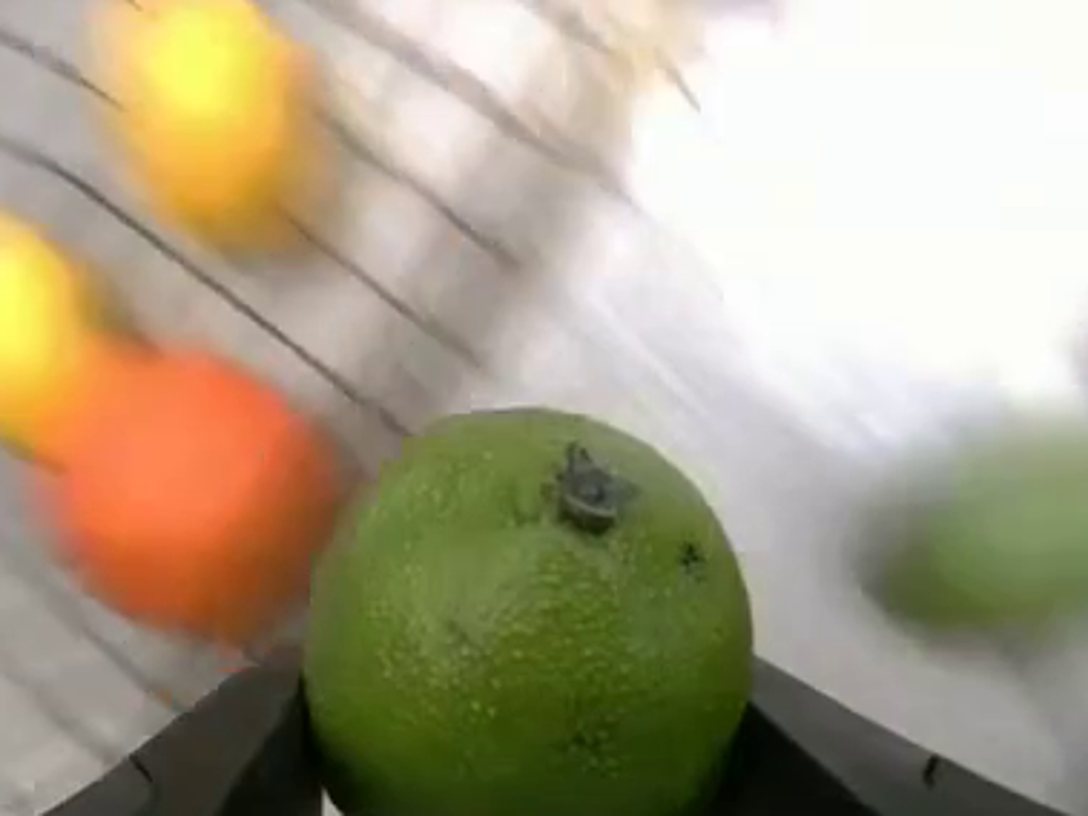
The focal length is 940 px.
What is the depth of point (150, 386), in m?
0.227
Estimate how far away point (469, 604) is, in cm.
8.0
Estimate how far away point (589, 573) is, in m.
0.079
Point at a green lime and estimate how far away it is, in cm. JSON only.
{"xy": [523, 647], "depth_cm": 7.8}
